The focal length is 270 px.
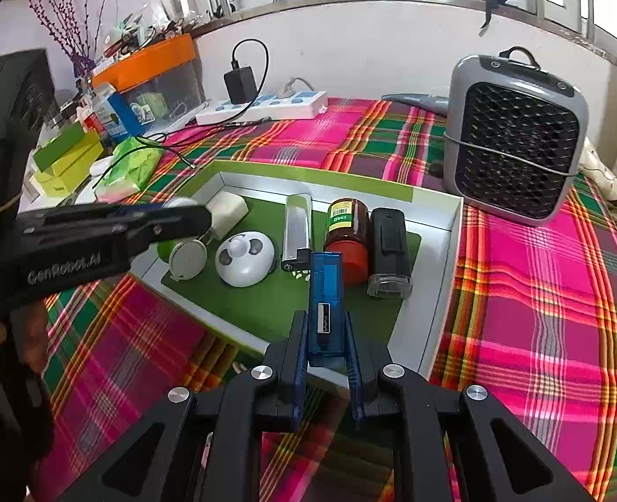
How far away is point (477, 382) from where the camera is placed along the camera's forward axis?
120mm

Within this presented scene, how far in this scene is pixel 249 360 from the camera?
15.7cm

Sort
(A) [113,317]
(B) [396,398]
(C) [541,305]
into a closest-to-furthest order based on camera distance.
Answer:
(B) [396,398], (C) [541,305], (A) [113,317]

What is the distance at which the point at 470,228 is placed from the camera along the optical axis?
194 mm

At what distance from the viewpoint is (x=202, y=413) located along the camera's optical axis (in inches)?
2.53

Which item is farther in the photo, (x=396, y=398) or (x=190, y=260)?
(x=190, y=260)

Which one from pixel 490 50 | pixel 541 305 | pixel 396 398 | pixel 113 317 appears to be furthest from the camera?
pixel 490 50

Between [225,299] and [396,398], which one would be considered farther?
[225,299]

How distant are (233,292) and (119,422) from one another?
140mm

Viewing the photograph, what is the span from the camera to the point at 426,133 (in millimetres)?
314

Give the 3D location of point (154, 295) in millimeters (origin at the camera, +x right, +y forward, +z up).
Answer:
(-125, 193, -35)

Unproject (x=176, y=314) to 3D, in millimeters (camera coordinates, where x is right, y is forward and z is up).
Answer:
(-102, 188, -48)

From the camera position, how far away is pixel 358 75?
1.597 feet

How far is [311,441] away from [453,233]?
167 mm

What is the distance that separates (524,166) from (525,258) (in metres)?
0.072

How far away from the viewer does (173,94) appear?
1.743 ft

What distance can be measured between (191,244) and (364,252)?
126mm

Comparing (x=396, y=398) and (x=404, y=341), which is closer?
(x=396, y=398)

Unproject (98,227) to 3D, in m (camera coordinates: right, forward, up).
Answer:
(-0.084, 0.084, 0.009)

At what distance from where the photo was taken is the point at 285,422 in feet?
0.213

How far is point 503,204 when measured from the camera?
17.8cm

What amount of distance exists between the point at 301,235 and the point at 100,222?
141 mm

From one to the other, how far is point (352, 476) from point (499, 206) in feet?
0.715
